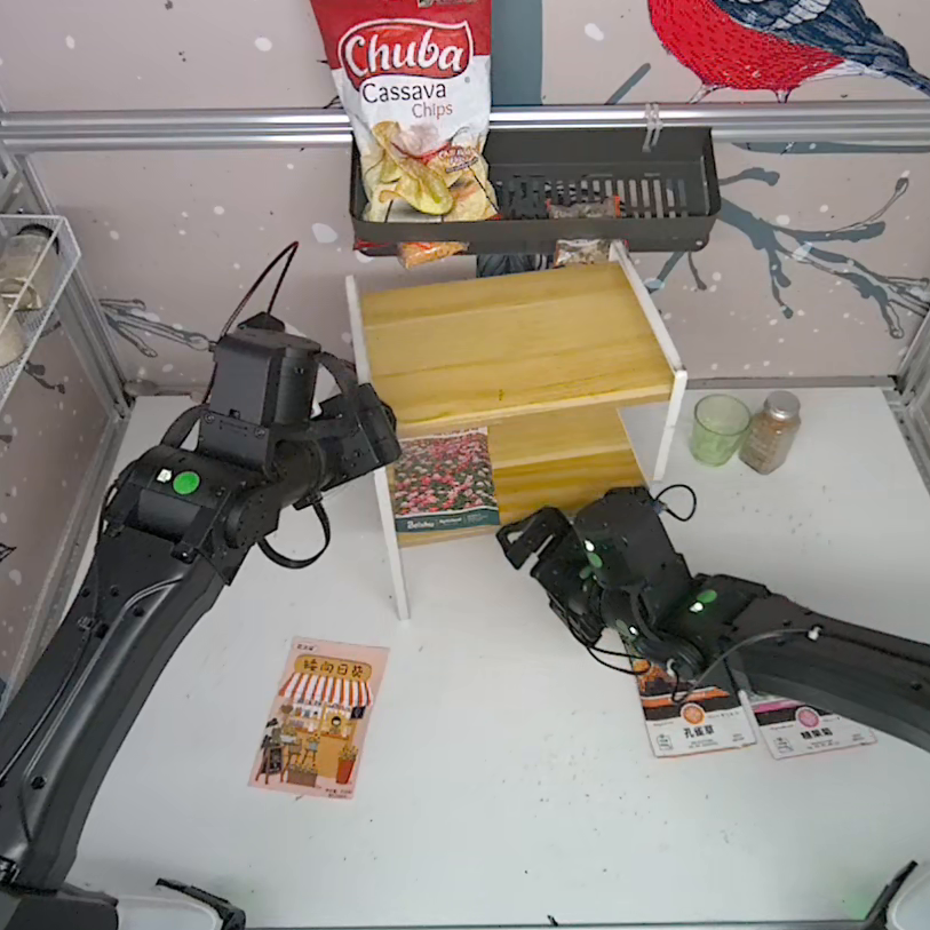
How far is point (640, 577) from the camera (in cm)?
66.0
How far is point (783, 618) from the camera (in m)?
0.599
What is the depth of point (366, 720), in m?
0.912
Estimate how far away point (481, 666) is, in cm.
95.8
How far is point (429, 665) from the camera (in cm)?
95.3
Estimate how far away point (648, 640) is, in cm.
65.7
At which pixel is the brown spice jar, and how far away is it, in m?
(770, 435), 1.073 m
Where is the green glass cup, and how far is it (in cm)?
(720, 420), 113.9 cm
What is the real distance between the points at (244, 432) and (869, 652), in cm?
42.8
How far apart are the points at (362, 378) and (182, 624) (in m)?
0.331
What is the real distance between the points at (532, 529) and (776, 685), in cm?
26.3
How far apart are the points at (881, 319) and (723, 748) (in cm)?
69.7
